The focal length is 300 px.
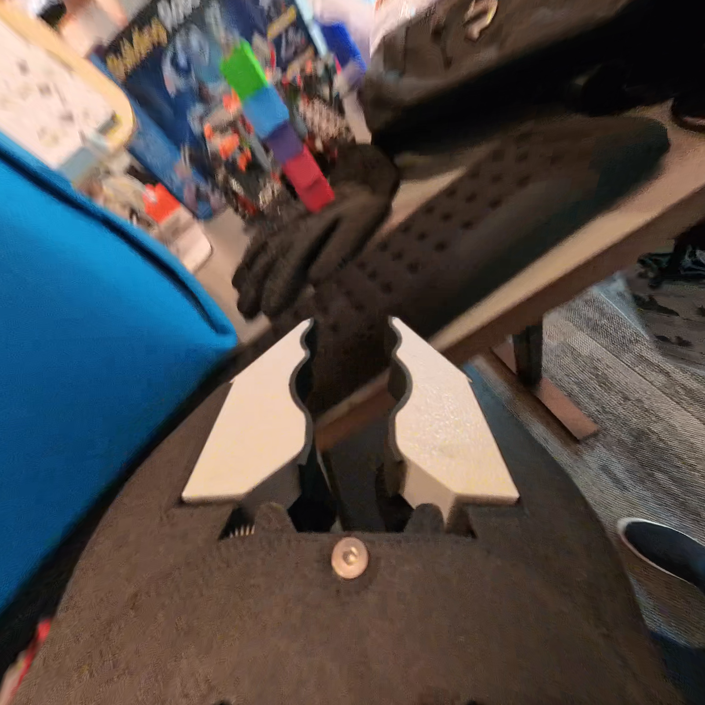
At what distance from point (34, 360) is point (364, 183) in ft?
0.95

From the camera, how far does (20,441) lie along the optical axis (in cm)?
16.5

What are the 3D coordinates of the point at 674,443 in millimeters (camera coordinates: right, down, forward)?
(962, 273, 884)

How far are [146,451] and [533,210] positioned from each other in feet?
1.00

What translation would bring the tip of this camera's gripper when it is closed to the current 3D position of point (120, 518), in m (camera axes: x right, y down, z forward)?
(-0.046, 0.048, -0.093)

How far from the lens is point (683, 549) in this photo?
75.0 centimetres

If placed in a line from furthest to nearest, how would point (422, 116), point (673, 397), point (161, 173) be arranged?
point (673, 397) > point (161, 173) > point (422, 116)

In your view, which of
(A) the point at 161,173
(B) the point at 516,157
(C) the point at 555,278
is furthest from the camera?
(A) the point at 161,173

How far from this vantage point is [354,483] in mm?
1284

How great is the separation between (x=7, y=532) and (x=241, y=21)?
1.921 ft

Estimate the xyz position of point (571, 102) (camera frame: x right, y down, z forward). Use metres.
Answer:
(0.164, -0.186, 0.221)

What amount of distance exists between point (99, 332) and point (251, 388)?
142 mm

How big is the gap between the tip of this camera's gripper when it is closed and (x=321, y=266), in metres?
0.12

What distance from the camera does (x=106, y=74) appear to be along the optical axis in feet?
1.30

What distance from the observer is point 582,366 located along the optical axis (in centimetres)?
110.1

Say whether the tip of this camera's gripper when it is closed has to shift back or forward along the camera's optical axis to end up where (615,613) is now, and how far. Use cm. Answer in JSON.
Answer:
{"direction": "back", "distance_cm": 10.5}

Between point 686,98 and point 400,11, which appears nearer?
point 686,98

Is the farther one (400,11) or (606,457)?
(606,457)

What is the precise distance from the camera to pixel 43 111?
35.8 centimetres

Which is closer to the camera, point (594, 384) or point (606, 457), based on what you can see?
point (606, 457)

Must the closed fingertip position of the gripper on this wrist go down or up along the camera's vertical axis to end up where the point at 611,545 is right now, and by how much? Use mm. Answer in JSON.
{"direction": "down", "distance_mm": 51}

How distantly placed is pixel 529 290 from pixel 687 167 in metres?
0.11

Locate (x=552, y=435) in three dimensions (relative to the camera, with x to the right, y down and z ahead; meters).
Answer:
(0.701, 0.291, 1.036)

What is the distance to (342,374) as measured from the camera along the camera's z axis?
18.5 cm

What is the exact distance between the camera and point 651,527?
2.632 ft

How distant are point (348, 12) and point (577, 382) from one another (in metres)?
1.22

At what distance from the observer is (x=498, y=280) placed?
7.06 inches
